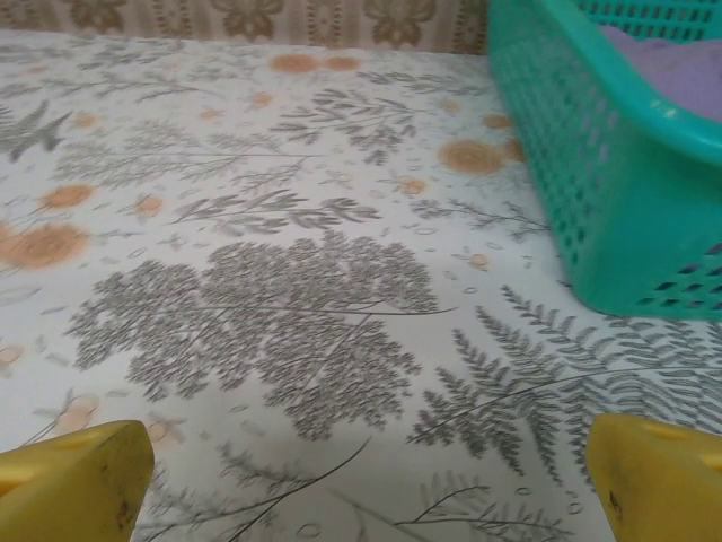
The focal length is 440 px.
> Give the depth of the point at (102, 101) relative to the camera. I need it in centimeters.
Around 30.6 centimeters.
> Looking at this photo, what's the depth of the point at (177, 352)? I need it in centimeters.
Around 17.4 centimeters.
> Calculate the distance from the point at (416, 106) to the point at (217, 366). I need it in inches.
Around 9.5 inches.
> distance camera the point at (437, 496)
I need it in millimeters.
Around 144 millimeters.
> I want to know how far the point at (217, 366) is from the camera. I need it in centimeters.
Around 17.1 centimeters.
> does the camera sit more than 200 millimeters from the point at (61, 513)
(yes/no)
No.
